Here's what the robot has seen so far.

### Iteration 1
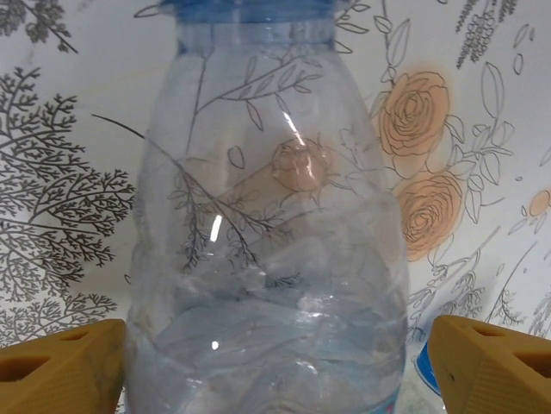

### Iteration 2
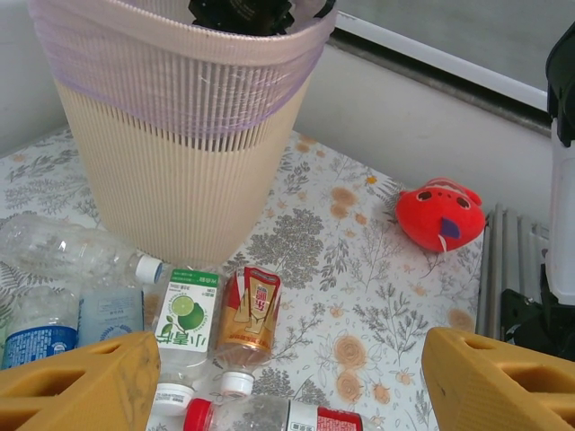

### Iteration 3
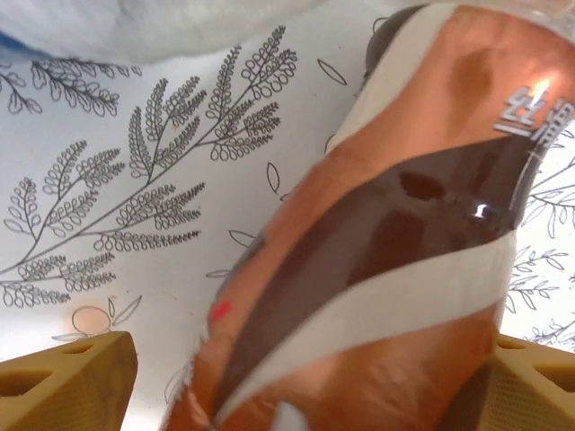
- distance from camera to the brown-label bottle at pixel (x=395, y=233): 61 mm
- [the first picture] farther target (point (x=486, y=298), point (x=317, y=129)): point (x=486, y=298)
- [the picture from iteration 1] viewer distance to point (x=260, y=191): 100 mm
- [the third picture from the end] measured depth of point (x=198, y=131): 87 mm
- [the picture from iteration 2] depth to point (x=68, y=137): 569 mm
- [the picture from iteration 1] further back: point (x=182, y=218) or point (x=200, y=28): point (x=182, y=218)
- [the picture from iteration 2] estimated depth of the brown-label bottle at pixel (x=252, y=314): 361 mm
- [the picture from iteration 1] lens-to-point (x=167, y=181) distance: 90 mm
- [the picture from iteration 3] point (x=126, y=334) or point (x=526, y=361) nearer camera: point (x=526, y=361)
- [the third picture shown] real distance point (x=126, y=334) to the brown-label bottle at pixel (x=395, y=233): 72 mm
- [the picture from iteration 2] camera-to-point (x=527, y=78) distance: 603 mm
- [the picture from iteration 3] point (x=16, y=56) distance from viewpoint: 77 mm
